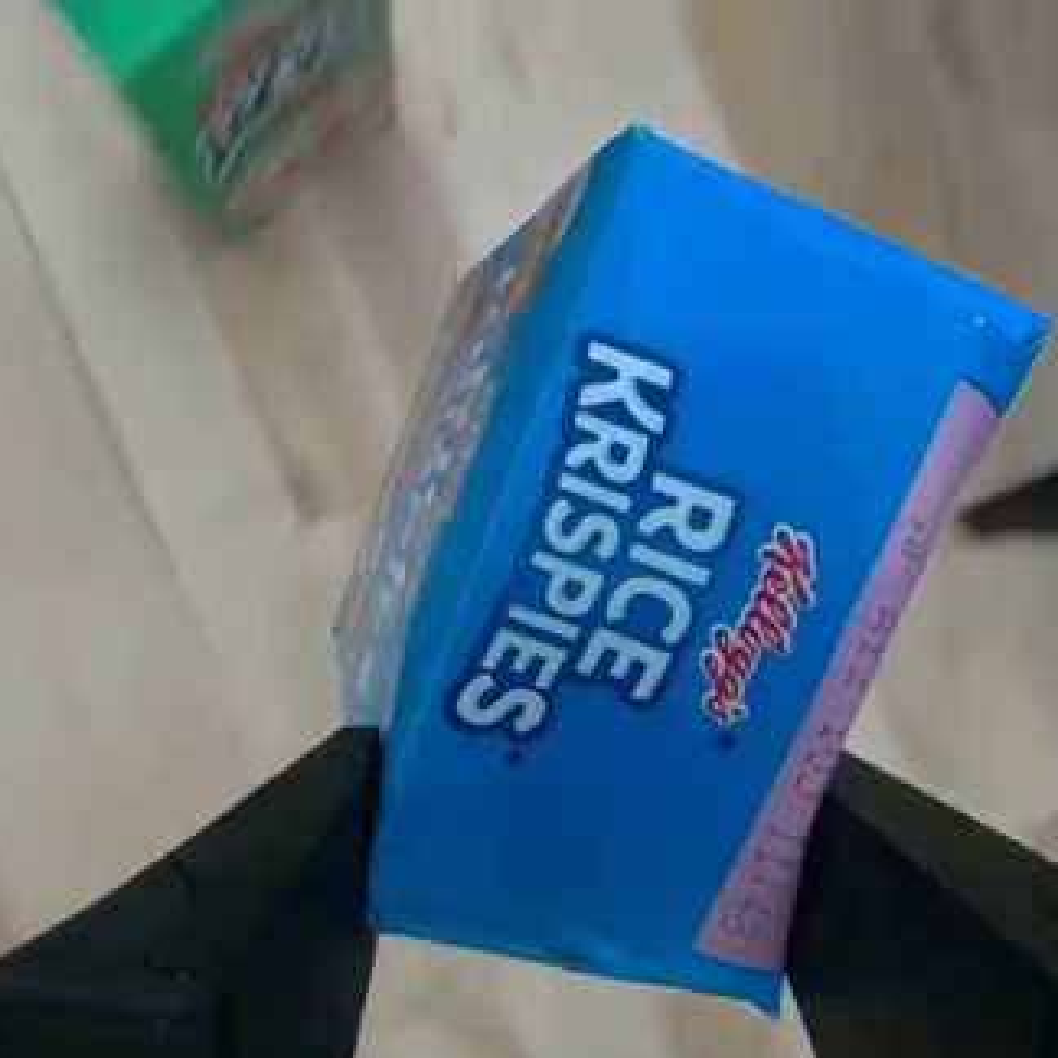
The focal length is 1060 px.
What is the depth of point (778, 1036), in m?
0.359
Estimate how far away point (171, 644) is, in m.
0.346
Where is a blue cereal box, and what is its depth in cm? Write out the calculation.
Location: (671, 706)
Endpoints: (496, 951), (797, 199)
Span in pixels = sqrt((797 - 496)^2 + (951 - 199)^2) = 810 px
Real span ≈ 7.1 cm
Depth = focal length * real span / span in pixels = 1060 * 7.1 / 810 = 9.3 cm
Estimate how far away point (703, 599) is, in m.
0.090
